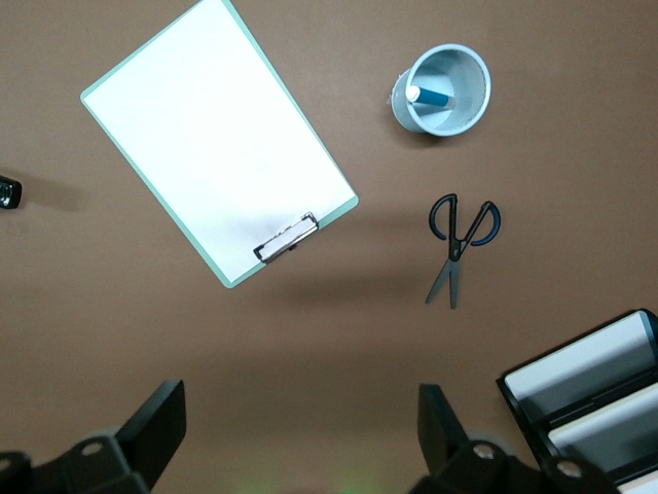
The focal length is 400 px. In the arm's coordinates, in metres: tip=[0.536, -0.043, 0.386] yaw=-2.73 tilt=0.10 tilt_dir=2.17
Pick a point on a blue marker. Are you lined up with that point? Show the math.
Blue marker: at (416, 95)
Spot straight below the gripper: (315, 232)
Offset right in the picture ≈ 0.109 m
Offset up in the picture ≈ 0.161 m
Picture right, in the arm's axes = (cos(yaw), sin(yaw)) = (cos(-2.73), sin(-2.73)) = (-0.916, -0.400)
Picture up, in the arm's axes = (-sin(yaw), cos(yaw)) = (0.400, -0.916)
Move = offset right · picture right + offset up · picture up = 0.109 · (-0.916, -0.400) + 0.161 · (0.400, -0.916) = (-0.035, -0.191) m
Target = tip + move = (0.536, -0.043) + (-0.035, -0.191) = (0.501, -0.234) m
Distance to move = √((-0.035)² + (-0.191)²) = 0.194 m
Lined up (within 0.02 m)? 0.194 ≥ 0.02, so no
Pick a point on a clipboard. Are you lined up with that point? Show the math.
Clipboard: at (197, 110)
Spot straight below the gripper: (315, 232)
Offset right in the picture ≈ -0.145 m
Offset up in the picture ≈ 0.159 m
Picture right, in the arm's axes = (cos(yaw), sin(yaw)) = (cos(-2.73), sin(-2.73)) = (-0.916, -0.400)
Picture up, in the arm's axes = (-sin(yaw), cos(yaw)) = (0.400, -0.916)
Move = offset right · picture right + offset up · picture up = -0.145 · (-0.916, -0.400) + 0.159 · (0.400, -0.916) = (0.196, -0.088) m
Target = tip + move = (0.536, -0.043) + (0.196, -0.088) = (0.732, -0.131) m
Distance to move = √(0.196² + (-0.088)²) = 0.215 m
Lined up (within 0.02 m)? 0.215 ≥ 0.02, so no
